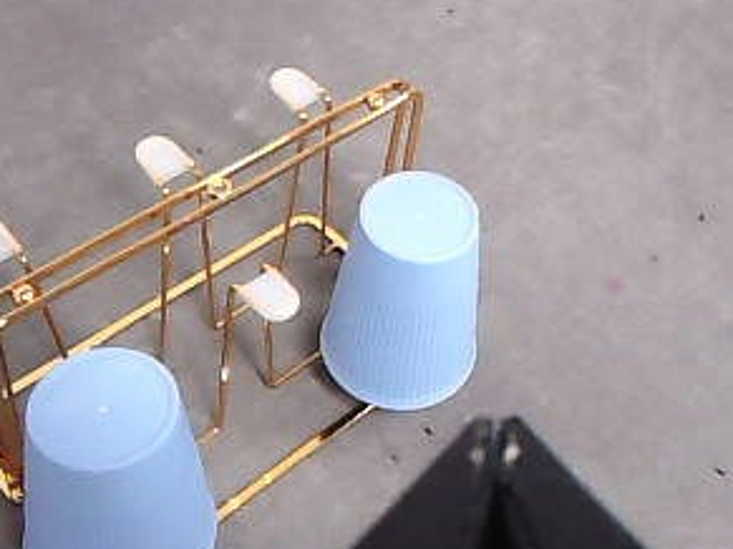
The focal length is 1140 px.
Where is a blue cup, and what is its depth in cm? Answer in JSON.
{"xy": [119, 525], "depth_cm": 45.9}
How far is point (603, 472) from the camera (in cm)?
63.8
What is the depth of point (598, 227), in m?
0.752
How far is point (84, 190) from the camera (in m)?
0.699
